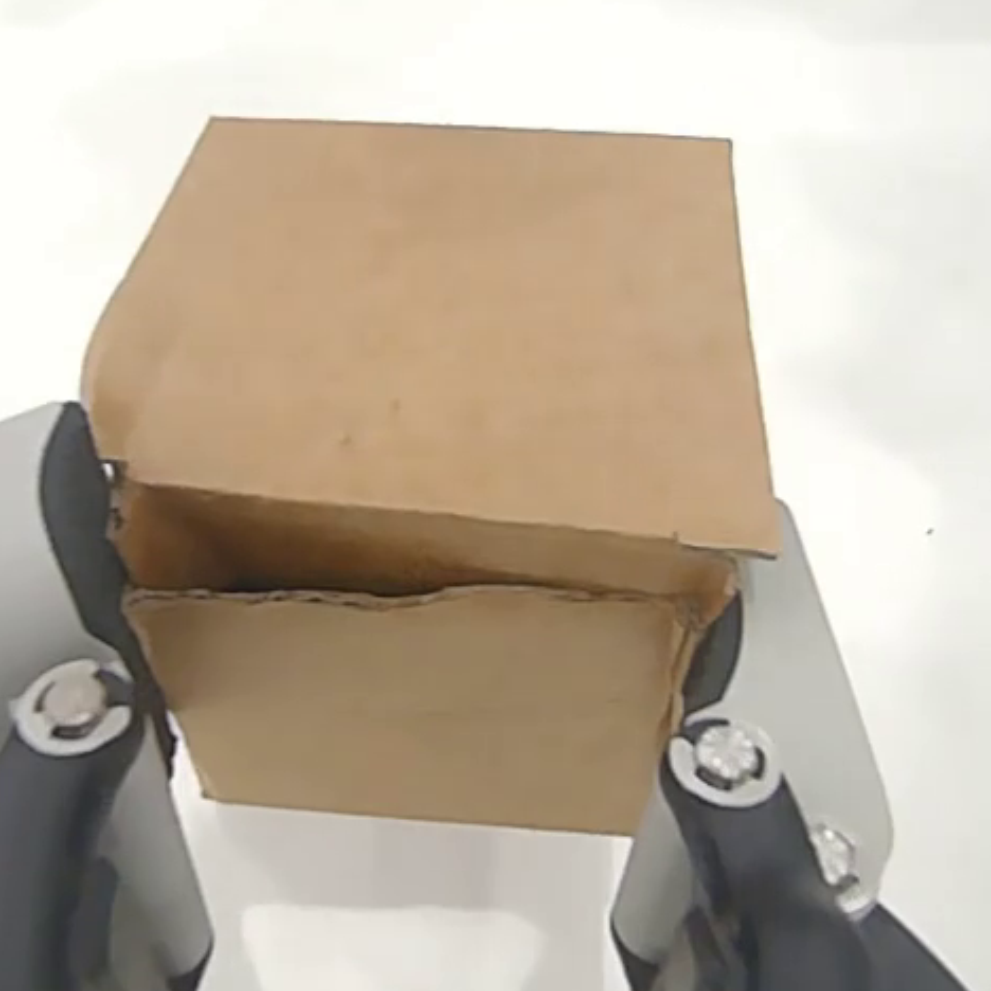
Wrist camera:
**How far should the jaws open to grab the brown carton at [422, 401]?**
about 0.070 m

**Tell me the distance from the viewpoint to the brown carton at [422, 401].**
about 0.114 m

